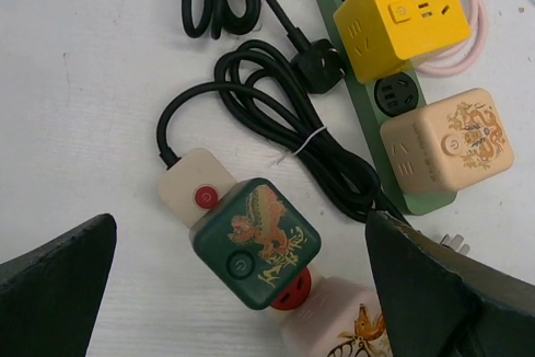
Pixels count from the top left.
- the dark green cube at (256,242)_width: 5.7 cm
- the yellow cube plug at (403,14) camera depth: 26.4 cm
